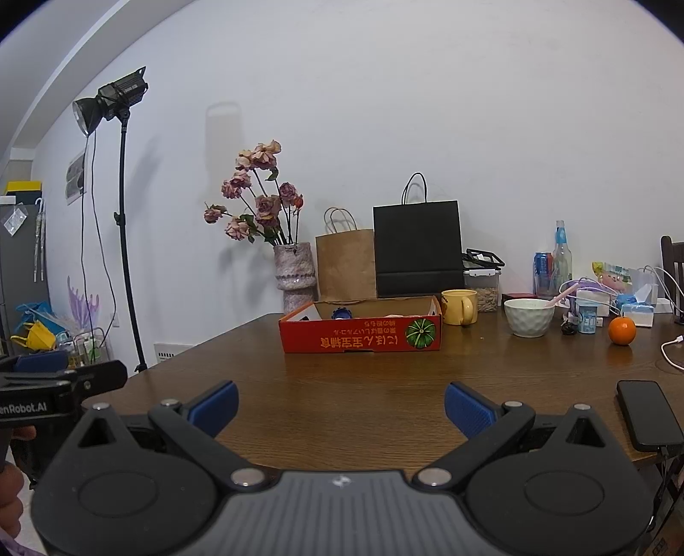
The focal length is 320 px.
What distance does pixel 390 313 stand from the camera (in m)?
0.828

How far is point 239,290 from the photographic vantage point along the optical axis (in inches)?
47.96

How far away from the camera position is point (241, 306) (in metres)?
1.229

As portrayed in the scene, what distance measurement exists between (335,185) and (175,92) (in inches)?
40.86

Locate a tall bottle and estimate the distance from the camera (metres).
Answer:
[562, 257], 0.799 metres

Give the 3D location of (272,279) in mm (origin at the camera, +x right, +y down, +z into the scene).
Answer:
(-266, -110, 1163)

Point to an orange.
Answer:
[621, 332]

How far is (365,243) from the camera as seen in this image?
97.1 cm

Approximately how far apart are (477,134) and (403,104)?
0.263m

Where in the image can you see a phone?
(649, 417)

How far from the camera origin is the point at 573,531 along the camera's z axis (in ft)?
0.106

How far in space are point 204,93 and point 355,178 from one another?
0.868 m

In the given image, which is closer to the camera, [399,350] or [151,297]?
[399,350]

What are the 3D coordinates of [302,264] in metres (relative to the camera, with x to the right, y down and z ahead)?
(-0.131, -0.142, 1.005)

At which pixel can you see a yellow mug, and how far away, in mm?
(460, 307), 740 mm

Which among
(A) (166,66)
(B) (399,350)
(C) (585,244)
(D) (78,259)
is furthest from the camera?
(D) (78,259)

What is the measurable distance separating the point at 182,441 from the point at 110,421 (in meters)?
0.023

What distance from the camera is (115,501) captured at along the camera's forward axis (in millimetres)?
38

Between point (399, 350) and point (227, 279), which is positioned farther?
point (227, 279)

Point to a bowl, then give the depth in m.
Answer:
(529, 317), 0.572 m

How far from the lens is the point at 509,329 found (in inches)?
26.15

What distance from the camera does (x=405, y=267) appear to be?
901 mm
